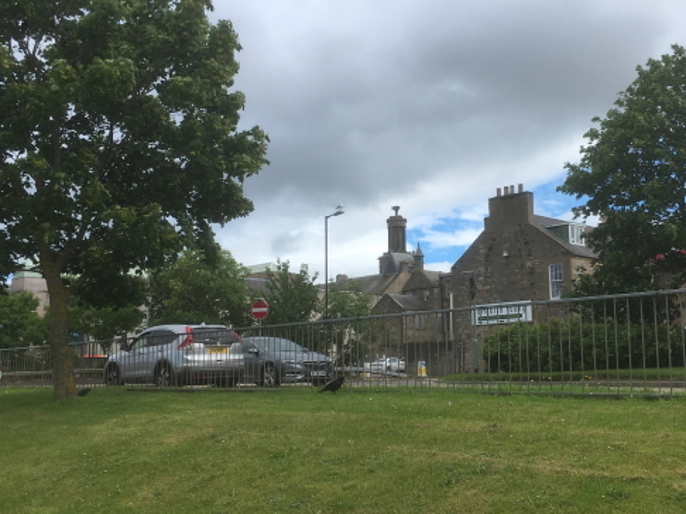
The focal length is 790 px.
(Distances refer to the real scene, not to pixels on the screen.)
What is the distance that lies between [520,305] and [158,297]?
43.4 m

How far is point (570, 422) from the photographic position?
7.92m

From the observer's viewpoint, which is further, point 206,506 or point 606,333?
point 606,333

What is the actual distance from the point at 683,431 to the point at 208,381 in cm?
1169

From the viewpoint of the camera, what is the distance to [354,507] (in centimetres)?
614

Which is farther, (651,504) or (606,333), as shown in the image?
(606,333)

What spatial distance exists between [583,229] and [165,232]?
5294cm

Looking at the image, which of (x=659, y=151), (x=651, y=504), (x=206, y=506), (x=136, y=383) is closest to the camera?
(x=651, y=504)

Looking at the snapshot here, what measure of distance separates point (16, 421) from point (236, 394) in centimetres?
381

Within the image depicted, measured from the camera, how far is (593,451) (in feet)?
21.3

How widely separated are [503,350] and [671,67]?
23.6 meters

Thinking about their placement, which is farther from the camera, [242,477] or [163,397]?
[163,397]

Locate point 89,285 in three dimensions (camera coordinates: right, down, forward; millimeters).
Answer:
(-5785, 663, 18515)

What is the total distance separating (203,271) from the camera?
49714 millimetres

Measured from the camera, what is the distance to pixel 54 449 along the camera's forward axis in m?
10.9

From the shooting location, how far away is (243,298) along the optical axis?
53.0m

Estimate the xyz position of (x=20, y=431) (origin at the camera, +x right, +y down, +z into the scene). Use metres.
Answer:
(-5.07, 2.75, 12.82)

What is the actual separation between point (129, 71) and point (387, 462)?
9.77m

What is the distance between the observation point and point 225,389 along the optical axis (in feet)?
54.0

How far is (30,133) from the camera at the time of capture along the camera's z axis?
49.7ft

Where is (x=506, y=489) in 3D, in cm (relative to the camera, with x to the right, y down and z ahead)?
(121, 172, 581)

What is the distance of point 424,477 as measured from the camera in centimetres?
647

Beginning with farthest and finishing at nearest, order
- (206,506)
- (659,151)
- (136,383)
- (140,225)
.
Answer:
1. (659,151)
2. (136,383)
3. (140,225)
4. (206,506)
